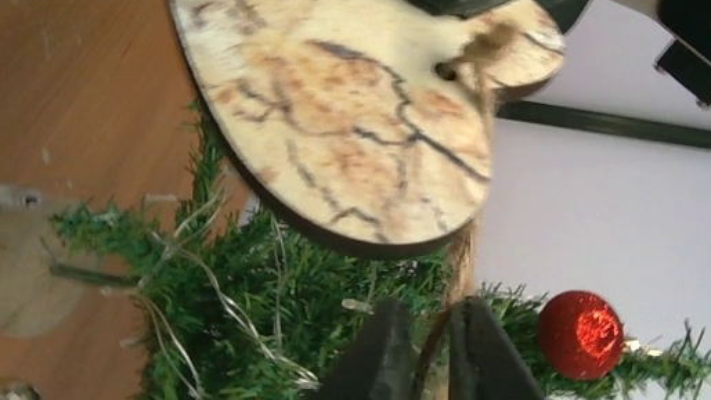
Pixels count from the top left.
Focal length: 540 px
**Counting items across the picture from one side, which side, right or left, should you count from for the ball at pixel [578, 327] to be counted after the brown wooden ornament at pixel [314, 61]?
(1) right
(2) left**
(2)

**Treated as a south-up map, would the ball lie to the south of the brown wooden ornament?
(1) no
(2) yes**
(1)

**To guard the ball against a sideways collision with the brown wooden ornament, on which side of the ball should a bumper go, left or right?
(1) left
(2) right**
(1)

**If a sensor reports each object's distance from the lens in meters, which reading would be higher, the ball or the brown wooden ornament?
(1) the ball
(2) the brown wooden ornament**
(1)

